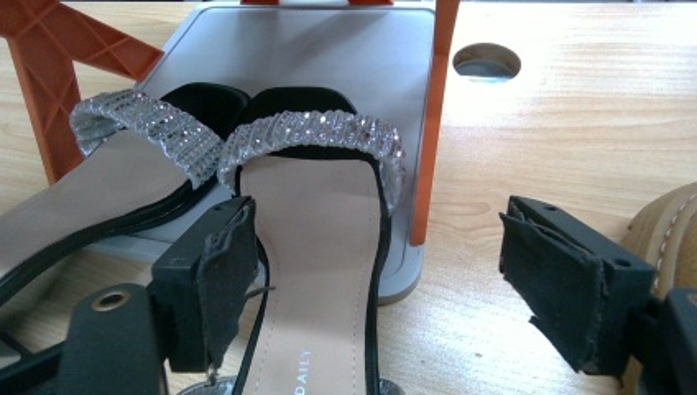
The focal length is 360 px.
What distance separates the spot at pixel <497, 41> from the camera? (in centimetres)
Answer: approx. 28.3cm
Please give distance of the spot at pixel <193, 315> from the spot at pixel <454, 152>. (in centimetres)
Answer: approx. 19.4cm
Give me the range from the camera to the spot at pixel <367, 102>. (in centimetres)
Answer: approx. 24.7cm
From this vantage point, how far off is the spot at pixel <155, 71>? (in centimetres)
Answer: approx. 29.3cm
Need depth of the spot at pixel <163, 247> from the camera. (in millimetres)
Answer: approx. 201mm
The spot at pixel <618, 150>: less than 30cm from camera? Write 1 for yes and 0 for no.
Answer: 1
